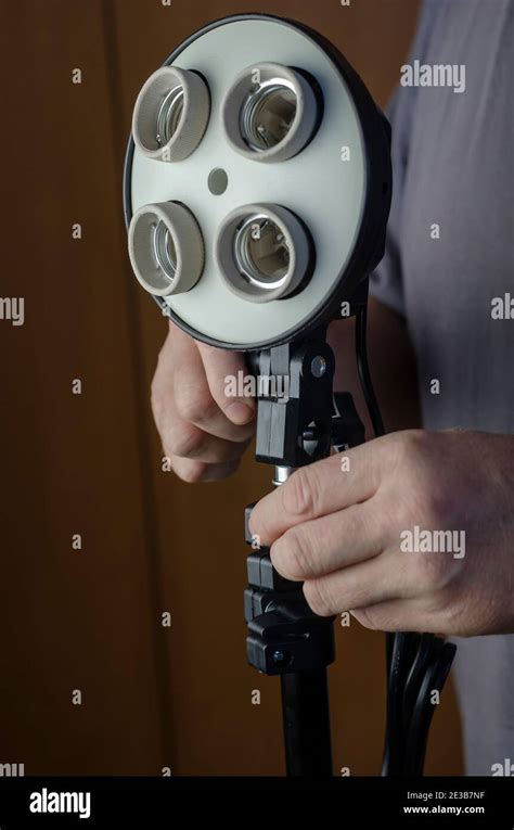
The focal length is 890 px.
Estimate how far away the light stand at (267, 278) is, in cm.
39.0
